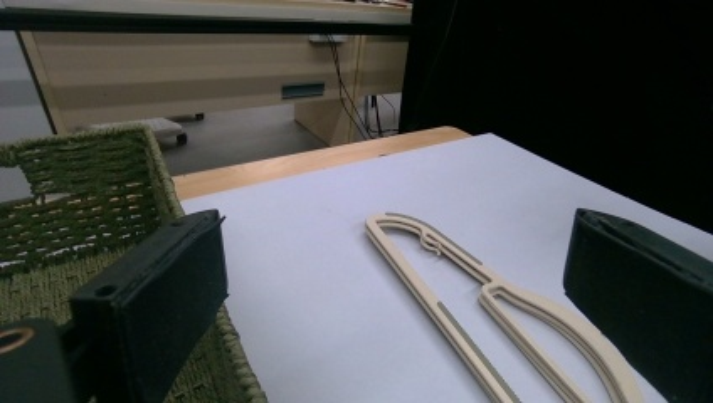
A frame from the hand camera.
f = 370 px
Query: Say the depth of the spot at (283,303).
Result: approximately 32.2 cm
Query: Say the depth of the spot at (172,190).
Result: approximately 23.8 cm
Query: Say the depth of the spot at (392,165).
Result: approximately 57.3 cm
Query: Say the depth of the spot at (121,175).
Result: approximately 32.4 cm
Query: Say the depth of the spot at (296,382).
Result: approximately 26.3 cm
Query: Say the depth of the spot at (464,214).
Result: approximately 47.9 cm
